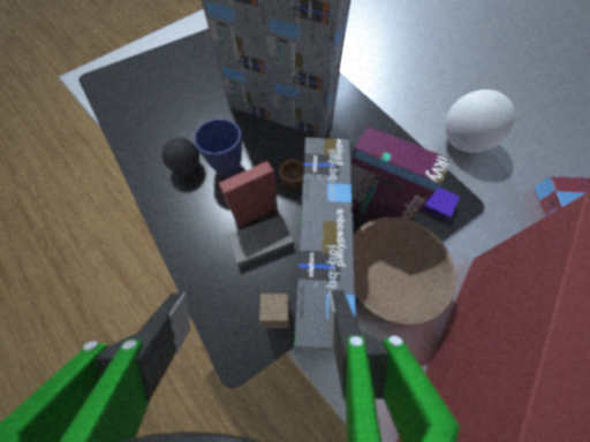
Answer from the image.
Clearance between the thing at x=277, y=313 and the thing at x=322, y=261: 0.6 cm
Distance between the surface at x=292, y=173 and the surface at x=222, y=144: 8.4 cm
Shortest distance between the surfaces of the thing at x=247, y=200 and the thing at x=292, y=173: 2.0 cm
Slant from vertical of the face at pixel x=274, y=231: 90 deg
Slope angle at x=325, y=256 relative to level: 0 deg
